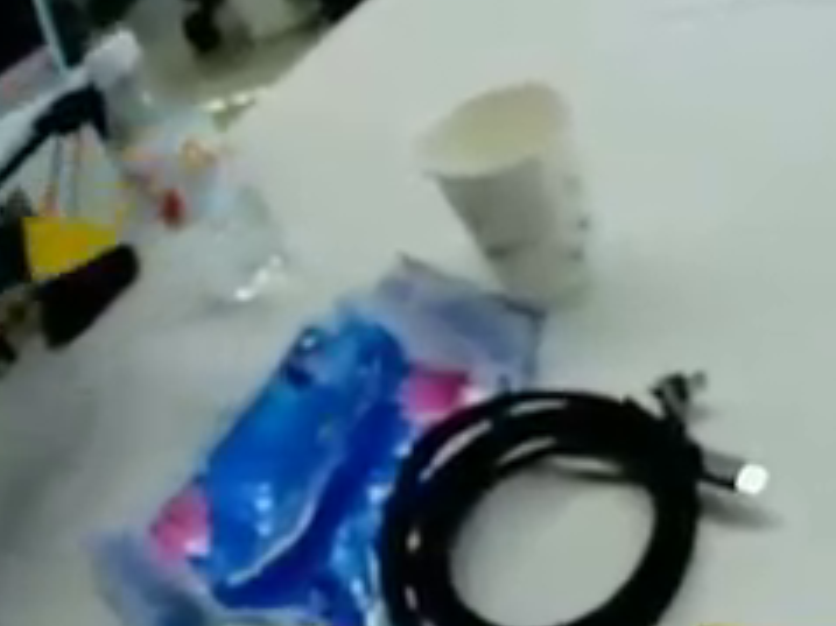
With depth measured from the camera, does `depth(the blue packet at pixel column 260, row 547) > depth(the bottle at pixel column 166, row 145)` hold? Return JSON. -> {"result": "no"}
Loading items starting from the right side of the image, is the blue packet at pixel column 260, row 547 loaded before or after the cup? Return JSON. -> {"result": "after"}
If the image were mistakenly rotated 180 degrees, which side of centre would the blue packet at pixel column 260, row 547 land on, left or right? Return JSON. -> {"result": "right"}
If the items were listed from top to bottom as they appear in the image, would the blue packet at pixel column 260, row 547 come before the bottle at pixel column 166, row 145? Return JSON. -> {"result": "no"}
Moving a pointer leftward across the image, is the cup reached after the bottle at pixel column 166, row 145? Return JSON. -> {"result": "no"}
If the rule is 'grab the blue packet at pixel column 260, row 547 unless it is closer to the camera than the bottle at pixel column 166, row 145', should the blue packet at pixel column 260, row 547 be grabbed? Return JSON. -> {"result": "no"}
